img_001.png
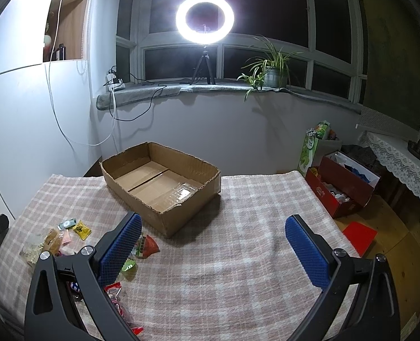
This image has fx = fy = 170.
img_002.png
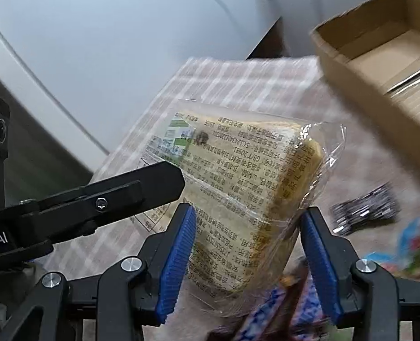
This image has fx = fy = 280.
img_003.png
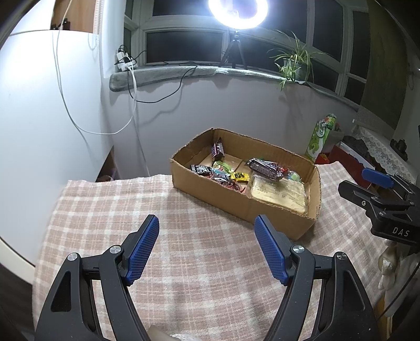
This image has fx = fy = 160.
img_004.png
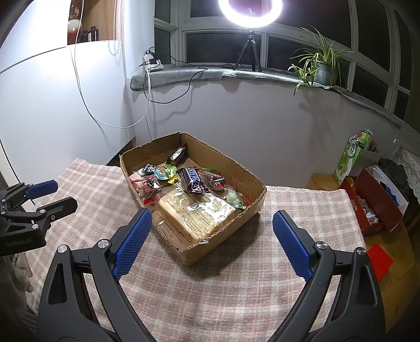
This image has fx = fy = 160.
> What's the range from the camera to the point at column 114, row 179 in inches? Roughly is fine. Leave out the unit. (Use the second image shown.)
4
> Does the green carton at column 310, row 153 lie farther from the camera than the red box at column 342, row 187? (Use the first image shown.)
Yes
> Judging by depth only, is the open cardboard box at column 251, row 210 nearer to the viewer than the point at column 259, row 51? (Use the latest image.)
Yes
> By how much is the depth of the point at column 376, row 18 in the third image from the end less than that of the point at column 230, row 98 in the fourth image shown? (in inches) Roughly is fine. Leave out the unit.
14
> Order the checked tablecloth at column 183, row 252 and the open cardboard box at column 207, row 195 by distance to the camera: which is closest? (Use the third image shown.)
checked tablecloth
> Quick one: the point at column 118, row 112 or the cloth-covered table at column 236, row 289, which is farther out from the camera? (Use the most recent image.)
point at column 118, row 112
